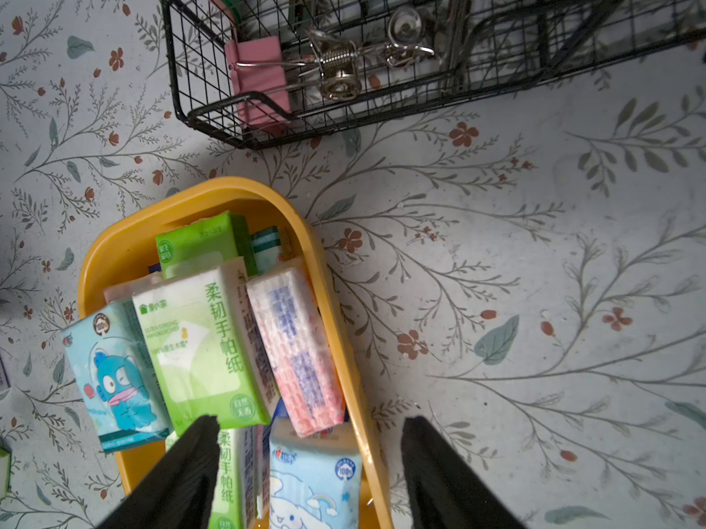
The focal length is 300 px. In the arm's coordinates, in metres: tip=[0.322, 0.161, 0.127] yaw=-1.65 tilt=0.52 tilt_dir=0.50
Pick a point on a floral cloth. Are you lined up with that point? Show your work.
Floral cloth: pixel (538, 232)
Spot straight below the gripper: (349, 365)
Gap right in the image ≈ 0.100 m
Gap up in the image ≈ 0.063 m
Image right, in the arm's axes = (cos(yaw), sin(yaw)) = (cos(-1.65), sin(-1.65)) = (-0.079, -0.997)
Image up, in the arm's axes = (-sin(yaw), cos(yaw)) = (0.997, -0.079)
Move = gap right · image right + gap up · image up = 0.100 · (-0.079, -0.997) + 0.063 · (0.997, -0.079) = (0.055, -0.105) m
Target = tip + move = (0.322, 0.161) + (0.055, -0.105) = (0.377, 0.056) m
Length of the move = √(0.055² + (-0.105)²) = 0.119 m
Lined up (within 0.02 m)? 0.119 ≥ 0.02, so no
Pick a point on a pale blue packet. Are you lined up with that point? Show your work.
Pale blue packet: pixel (103, 342)
Spot straight below the gripper: (349, 365)
Gap right in the image ≈ -0.130 m
Gap up in the image ≈ 0.005 m
Image right, in the arm's axes = (cos(yaw), sin(yaw)) = (cos(-1.65), sin(-1.65)) = (-0.079, -0.997)
Image up, in the arm's axes = (-sin(yaw), cos(yaw)) = (0.997, -0.079)
Move = gap right · image right + gap up · image up = -0.130 · (-0.079, -0.997) + 0.005 · (0.997, -0.079) = (0.015, 0.129) m
Target = tip + move = (0.322, 0.161) + (0.015, 0.129) = (0.337, 0.290) m
Length of the move = √(0.015² + 0.129²) = 0.130 m
Lined up (within 0.02 m)? 0.130 ≥ 0.02, so no
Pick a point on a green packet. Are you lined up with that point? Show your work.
Green packet: pixel (196, 319)
Spot straight below the gripper: (349, 365)
Gap right in the image ≈ -0.070 m
Gap up in the image ≈ 0.021 m
Image right, in the arm's axes = (cos(yaw), sin(yaw)) = (cos(-1.65), sin(-1.65)) = (-0.079, -0.997)
Image up, in the arm's axes = (-sin(yaw), cos(yaw)) = (0.997, -0.079)
Move = gap right · image right + gap up · image up = -0.070 · (-0.079, -0.997) + 0.021 · (0.997, -0.079) = (0.026, 0.068) m
Target = tip + move = (0.322, 0.161) + (0.026, 0.068) = (0.348, 0.229) m
Length of the move = √(0.026² + 0.068²) = 0.073 m
Lined up (within 0.02 m)? 0.073 ≥ 0.02, so no
